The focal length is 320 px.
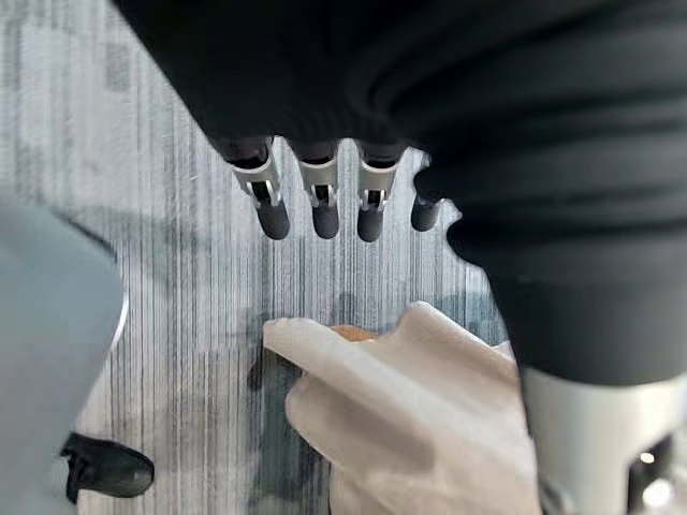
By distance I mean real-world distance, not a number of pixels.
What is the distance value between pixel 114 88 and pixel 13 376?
1.662 ft

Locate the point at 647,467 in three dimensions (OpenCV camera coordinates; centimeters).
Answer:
(5.6, 3.8, 6.1)

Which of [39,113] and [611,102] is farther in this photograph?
[39,113]

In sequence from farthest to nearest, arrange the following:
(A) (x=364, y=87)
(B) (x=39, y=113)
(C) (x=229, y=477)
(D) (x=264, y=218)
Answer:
(C) (x=229, y=477)
(B) (x=39, y=113)
(D) (x=264, y=218)
(A) (x=364, y=87)

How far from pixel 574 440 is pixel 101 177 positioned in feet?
1.982

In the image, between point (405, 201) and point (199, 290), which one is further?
point (405, 201)

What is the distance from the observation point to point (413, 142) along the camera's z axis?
0.068 meters

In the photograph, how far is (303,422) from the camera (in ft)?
1.316

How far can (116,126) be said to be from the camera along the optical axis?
0.480 meters

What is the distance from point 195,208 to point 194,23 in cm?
52.2

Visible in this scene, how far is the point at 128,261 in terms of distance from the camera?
1.618 ft

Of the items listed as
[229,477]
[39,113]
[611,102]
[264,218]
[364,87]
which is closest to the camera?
[611,102]

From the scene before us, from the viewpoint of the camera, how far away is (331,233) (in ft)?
0.629

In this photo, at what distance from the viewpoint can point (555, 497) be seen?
0.237 ft

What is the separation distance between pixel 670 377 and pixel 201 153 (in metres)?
0.596

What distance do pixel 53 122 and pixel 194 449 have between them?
0.532m

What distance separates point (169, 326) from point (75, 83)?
37.5cm

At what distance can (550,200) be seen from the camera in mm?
52

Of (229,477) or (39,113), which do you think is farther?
(229,477)

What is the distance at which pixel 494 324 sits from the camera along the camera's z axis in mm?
812

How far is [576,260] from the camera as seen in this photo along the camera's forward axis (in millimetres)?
52

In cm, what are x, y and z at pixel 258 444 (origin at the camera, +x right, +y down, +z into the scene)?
(-16.7, 31.4, 57.7)

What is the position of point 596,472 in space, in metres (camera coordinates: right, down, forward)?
(0.048, 0.040, 0.064)
